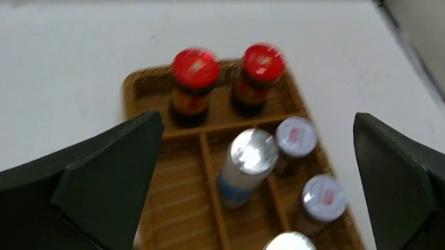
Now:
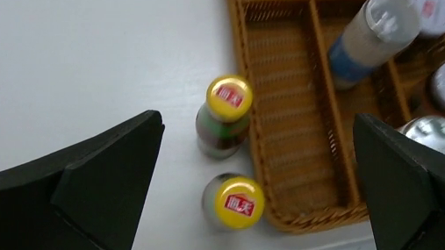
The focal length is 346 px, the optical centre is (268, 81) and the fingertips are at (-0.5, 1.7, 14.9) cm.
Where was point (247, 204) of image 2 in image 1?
out of view
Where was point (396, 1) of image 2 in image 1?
[257, 137]
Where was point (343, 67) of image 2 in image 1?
[227, 192]
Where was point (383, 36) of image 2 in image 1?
[246, 168]
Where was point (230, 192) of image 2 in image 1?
out of view
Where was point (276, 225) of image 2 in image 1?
out of view
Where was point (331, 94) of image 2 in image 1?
[219, 217]
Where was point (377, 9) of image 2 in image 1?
[240, 146]
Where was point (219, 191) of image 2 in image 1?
out of view
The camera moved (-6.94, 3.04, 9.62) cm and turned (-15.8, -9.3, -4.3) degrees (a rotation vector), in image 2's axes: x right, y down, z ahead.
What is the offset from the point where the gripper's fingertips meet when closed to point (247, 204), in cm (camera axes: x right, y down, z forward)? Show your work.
Match in image 1: out of view, so can't triangulate
Depth ≈ 22.3 cm
Right of the camera = (x - centre x) * depth / focal length = (247 - 268) * 22.3 / 346 = -1.4 cm
Down from the camera = (y - centre y) * depth / focal length = (204 - 81) * 22.3 / 346 = 7.9 cm
Offset = (right, down, depth) - fingertips = (-1.4, 7.9, 22.3) - (-0.5, 1.7, 14.9) = (-0.9, 6.2, 7.4) cm
Between the fingers? no
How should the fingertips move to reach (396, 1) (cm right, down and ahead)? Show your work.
Match in image 1: (257, 137)
Lens distortion: small
With the camera's turn undone = (257, 137) rotated by (15.8, 9.3, 4.3) degrees = (313, 42)
Shift in x = 313 - 396 = -83 px
Pixels from centre = 313 - 268 = 45 px
Depth = (focal length * move right - pixels from centre * move ahead) / shift = (346 * (-6.94) - 45 * 9.62) / (-83) = (-2401.24 - 432.9) / (-83) = -2834.14 / (-83) = 34.1 cm
Right of the camera = (x - centre x) * depth / focal length = (396 - 268) * 34.1 / 346 = 12.6 cm
Down from the camera = (y - centre y) * depth / focal length = (1 - 81) * 34.1 / 346 = -7.9 cm
Offset = (right, down, depth) - fingertips = (12.6, -7.9, 34.1) - (-0.5, 1.7, 14.9) = (13.1, -9.6, 19.2) cm
Between the fingers? no
